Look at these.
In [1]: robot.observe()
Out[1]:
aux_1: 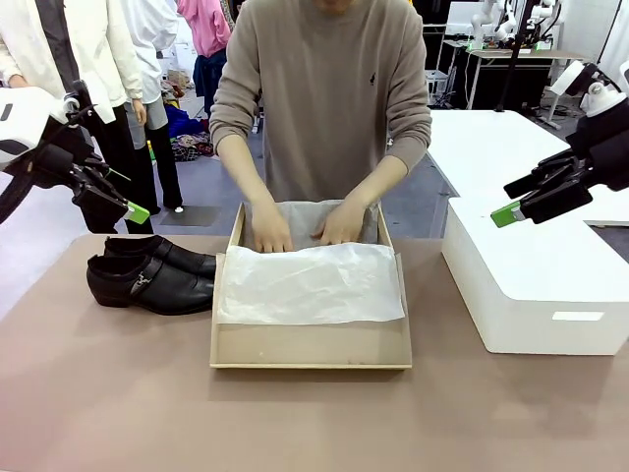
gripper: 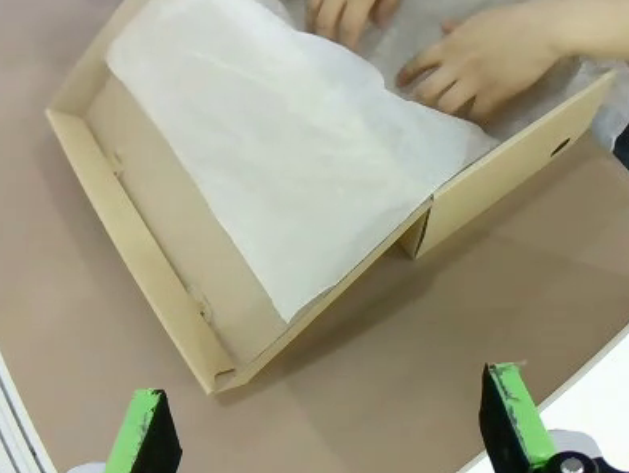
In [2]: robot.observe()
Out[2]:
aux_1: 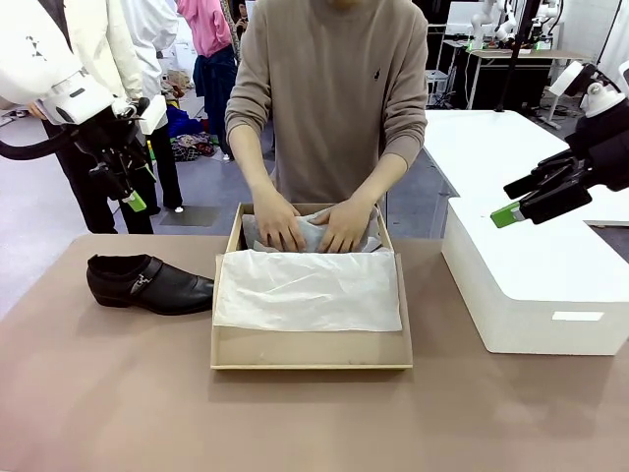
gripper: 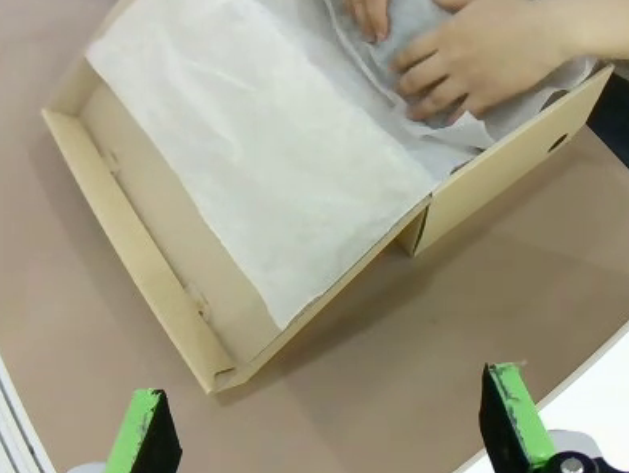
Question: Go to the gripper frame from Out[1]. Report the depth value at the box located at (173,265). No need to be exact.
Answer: 53 centimetres from the camera.

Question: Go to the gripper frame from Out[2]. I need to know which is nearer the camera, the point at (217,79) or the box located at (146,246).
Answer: The point at (217,79) sits closer.

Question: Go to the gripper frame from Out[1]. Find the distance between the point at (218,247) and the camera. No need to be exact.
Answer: Maybe 50 centimetres.

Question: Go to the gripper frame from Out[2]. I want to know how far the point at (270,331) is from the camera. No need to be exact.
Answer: Depth: 47 centimetres.

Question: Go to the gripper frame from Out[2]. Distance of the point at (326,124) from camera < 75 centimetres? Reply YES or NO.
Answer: YES

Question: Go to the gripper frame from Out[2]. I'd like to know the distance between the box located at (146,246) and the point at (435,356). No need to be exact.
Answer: 28 centimetres or so.

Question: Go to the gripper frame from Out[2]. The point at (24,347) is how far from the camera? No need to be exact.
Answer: About 51 centimetres from the camera.

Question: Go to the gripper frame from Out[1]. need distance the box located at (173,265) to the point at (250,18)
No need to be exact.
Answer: Estimated: 24 centimetres.

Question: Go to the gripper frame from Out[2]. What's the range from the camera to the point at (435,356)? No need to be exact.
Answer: About 44 centimetres from the camera.

